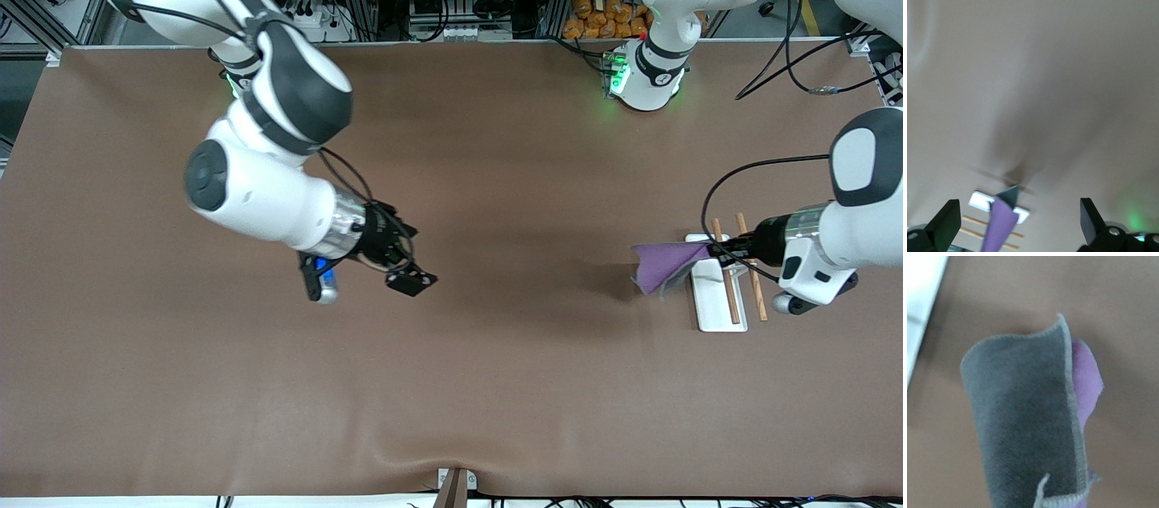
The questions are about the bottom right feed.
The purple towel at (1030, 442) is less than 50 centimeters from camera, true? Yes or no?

yes

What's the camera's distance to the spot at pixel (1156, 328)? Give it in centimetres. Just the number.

41.5

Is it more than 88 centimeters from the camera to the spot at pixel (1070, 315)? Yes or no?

no

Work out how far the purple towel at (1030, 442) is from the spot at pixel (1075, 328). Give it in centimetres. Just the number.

25.2

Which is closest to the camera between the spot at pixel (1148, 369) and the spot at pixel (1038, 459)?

spot at pixel (1038, 459)

